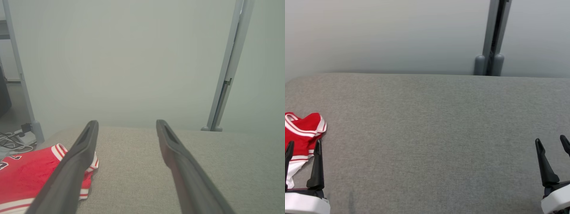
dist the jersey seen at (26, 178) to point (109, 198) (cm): 15
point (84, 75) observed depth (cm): 71
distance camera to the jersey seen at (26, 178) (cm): 22
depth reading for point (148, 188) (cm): 28
